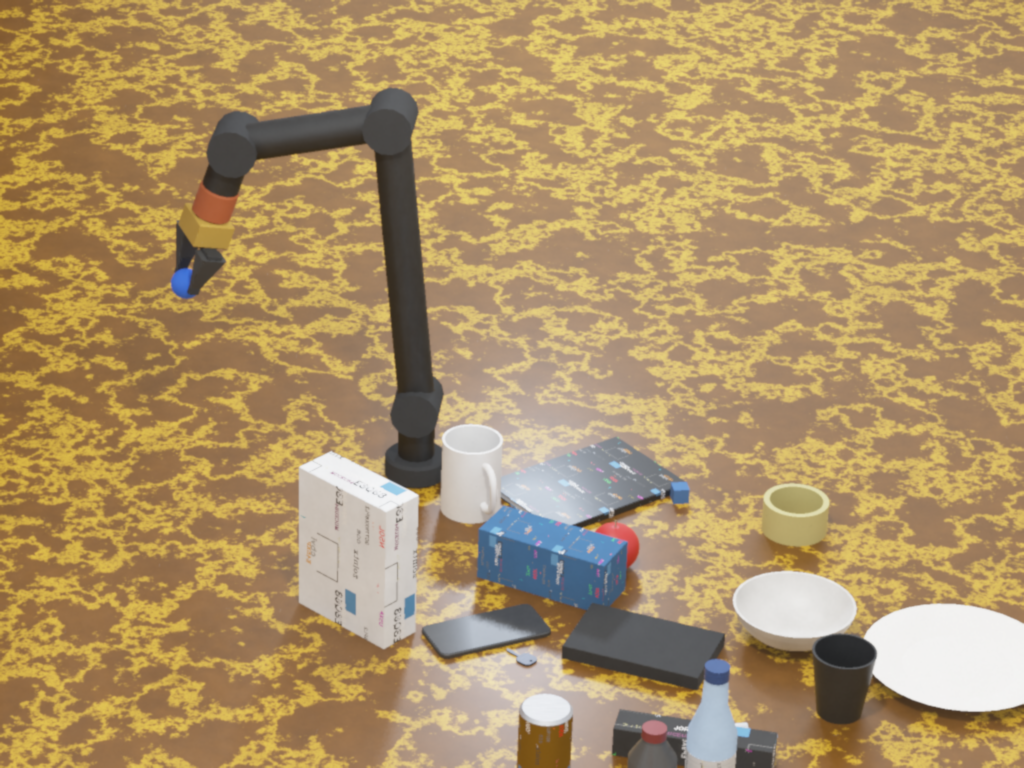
(1) How far does the phone @ (486, 631) lie from the point of view of this shot? Tell me briefly.
Solution: The range from the camera to the phone @ (486, 631) is 4.17 m.
(2) What's the distance from my viewpoint to the ball @ (181, 283)? Tell me briefly.
Solution: In camera coordinates, the ball @ (181, 283) has a depth of 4.41 m.
(3) Which is farther away in this picture, point (274, 468) or point (943, 143)? Tell me briefly.
Solution: Of point (274, 468) and point (943, 143), the one sitting further away is point (943, 143).
(4) i need the depth for the box @ (551, 558)
Tell me briefly.
Solution: The depth of the box @ (551, 558) is 4.23 m.
(5) In this image, which is closer: point (151, 688) or point (0, 214)? Tell me briefly.
Solution: Looking at point (151, 688) and point (0, 214), what sits nearer the lens is point (151, 688).
(6) How far back from the lens is point (669, 718)? Tell me briefly.
Solution: The range from the camera to point (669, 718) is 3.95 m.
(7) please estimate depth for point (815, 582)
Tell me briefly.
Solution: Along the camera's viewing axis, point (815, 582) is 4.24 m out.
(8) What is the depth value of point (648, 621)? Tell me briefly.
Solution: Looking through the camera, point (648, 621) is about 4.18 m away.
